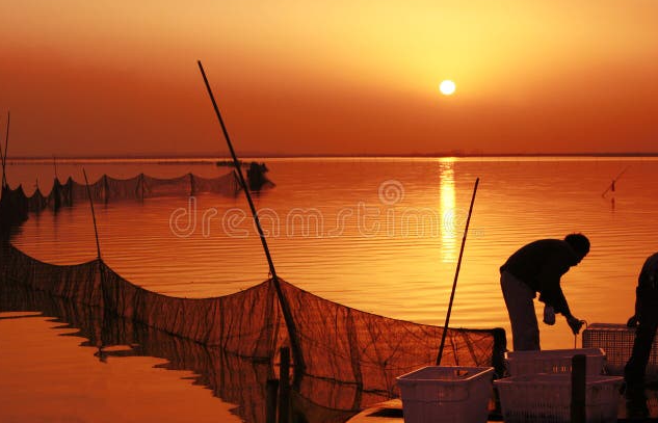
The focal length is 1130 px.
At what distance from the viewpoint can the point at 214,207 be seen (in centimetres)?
5783

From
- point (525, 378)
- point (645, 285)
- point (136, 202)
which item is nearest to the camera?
point (525, 378)

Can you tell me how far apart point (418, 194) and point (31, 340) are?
57.1 metres

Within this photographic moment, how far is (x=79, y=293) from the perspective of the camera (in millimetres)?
20509

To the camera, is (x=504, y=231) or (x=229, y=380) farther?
(x=504, y=231)

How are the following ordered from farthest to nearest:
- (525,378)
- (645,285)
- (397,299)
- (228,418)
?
1. (397,299)
2. (228,418)
3. (645,285)
4. (525,378)

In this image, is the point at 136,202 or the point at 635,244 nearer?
the point at 635,244

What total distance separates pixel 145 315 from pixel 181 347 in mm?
1385

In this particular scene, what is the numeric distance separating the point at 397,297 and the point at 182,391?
26.6 ft

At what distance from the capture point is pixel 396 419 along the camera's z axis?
9850 mm

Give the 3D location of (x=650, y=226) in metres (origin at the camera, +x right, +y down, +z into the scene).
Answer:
(11.48, 0.52, 40.47)

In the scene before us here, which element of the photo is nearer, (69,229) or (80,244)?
(80,244)

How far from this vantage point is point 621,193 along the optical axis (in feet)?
226

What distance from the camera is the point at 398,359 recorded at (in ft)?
43.0

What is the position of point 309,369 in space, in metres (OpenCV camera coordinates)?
(-0.25, 1.97, 14.11)

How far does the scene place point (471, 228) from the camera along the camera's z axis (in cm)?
4004

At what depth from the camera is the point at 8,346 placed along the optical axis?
58.8ft

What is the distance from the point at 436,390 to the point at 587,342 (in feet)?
11.3

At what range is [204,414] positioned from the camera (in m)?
13.5

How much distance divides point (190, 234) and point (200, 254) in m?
7.07

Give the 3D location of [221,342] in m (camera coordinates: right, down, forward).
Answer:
(-1.51, 1.85, 15.94)

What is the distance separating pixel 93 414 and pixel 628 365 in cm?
629

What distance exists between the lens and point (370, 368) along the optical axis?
1333cm
